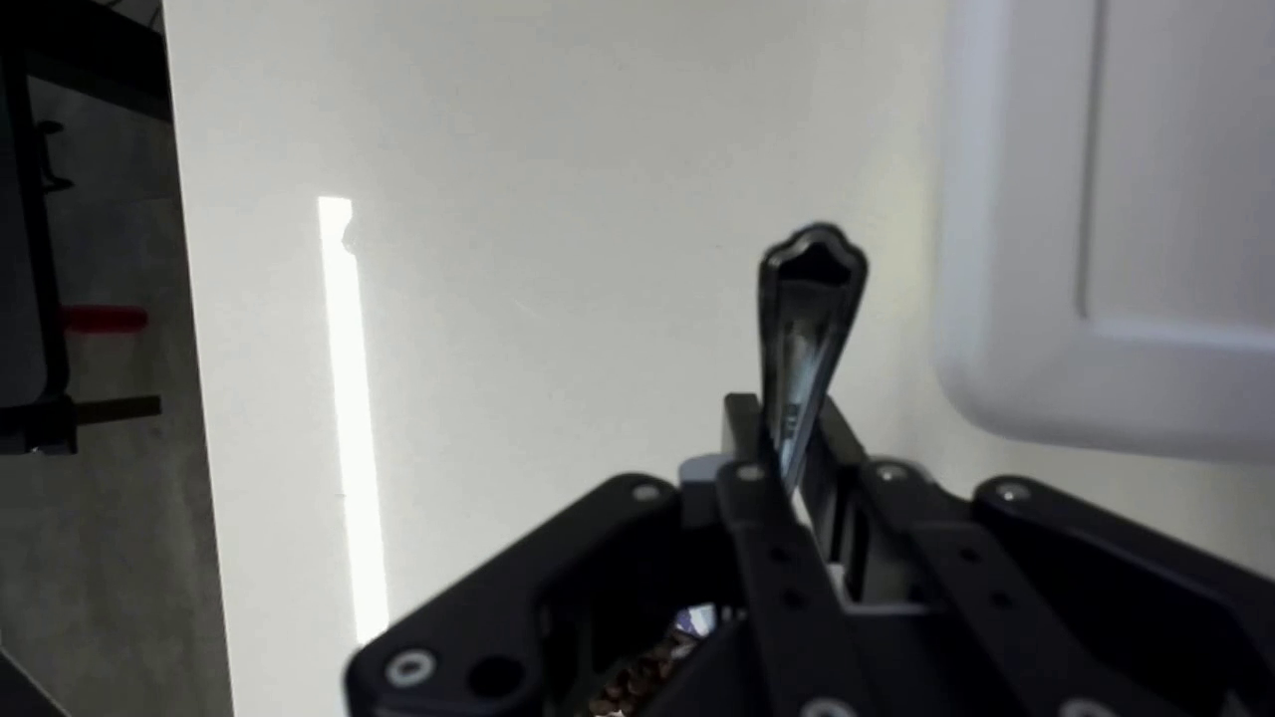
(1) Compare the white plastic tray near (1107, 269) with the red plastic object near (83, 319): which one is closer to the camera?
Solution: the white plastic tray
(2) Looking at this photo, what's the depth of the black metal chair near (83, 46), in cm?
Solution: 59.1 cm
